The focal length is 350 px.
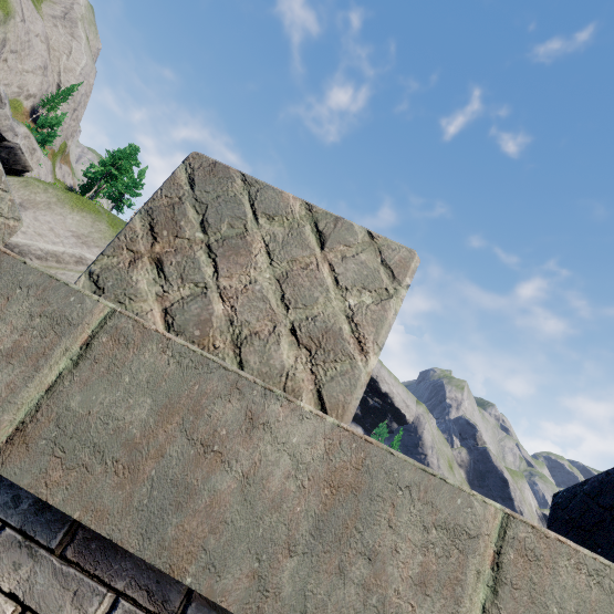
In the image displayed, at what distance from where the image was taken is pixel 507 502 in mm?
77717

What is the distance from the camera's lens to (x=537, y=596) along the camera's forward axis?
0.92 m

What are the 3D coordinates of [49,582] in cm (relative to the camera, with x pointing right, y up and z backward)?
(-68, -73, -96)

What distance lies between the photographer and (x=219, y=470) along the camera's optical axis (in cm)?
101

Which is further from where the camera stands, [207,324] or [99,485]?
[207,324]

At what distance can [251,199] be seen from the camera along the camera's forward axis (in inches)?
71.5

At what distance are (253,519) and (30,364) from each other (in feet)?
2.64

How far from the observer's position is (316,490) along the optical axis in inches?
39.2

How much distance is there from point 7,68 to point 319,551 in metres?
73.6

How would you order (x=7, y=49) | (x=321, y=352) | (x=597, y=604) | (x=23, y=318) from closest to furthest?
(x=597, y=604)
(x=23, y=318)
(x=321, y=352)
(x=7, y=49)

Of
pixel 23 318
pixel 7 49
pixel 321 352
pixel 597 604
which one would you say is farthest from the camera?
pixel 7 49

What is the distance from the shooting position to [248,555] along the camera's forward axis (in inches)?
36.6

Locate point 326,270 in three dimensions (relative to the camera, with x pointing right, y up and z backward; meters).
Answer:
(0.10, 0.17, -1.68)

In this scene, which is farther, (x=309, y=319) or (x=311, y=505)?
(x=309, y=319)

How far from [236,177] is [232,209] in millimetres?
205

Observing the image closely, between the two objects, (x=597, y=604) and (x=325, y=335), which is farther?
(x=325, y=335)

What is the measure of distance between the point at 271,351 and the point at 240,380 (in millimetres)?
415

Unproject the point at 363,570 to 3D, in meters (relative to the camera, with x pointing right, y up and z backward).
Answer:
(0.15, -0.69, -0.93)

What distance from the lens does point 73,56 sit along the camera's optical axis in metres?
65.2

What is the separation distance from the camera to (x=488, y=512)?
989 millimetres

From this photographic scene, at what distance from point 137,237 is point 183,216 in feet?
0.75

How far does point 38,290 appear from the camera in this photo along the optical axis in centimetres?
119

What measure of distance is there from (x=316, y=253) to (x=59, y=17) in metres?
94.5
